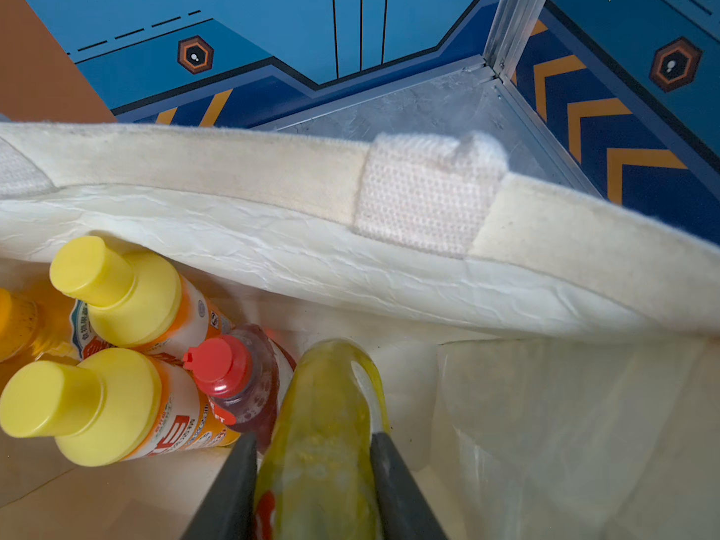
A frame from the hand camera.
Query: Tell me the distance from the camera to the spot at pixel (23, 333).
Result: 0.161 m
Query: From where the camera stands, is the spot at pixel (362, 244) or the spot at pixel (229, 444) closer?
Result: The spot at pixel (362, 244)
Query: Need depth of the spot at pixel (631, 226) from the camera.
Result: 0.094 m
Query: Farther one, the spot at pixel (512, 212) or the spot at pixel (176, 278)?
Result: The spot at pixel (176, 278)
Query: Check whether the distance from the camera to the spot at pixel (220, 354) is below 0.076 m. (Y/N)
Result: N
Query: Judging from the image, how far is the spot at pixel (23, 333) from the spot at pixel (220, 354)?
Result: 0.111 m
